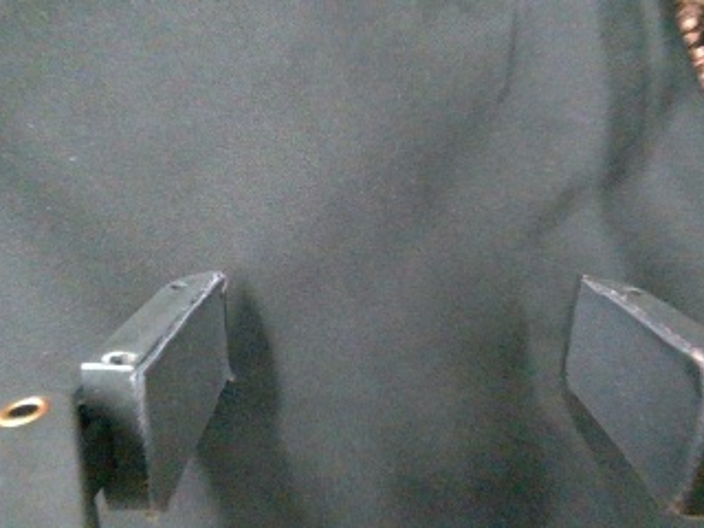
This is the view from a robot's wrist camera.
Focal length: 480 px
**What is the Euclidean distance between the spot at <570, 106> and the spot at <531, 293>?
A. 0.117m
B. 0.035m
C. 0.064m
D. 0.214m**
C.

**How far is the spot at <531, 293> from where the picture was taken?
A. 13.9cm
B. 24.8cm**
A.

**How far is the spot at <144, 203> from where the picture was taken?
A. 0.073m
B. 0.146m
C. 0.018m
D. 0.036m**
B.

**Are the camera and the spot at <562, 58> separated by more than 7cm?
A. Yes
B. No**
A.

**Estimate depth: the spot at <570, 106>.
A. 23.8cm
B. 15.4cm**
B.

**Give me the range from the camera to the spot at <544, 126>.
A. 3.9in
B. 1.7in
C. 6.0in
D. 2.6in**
C.

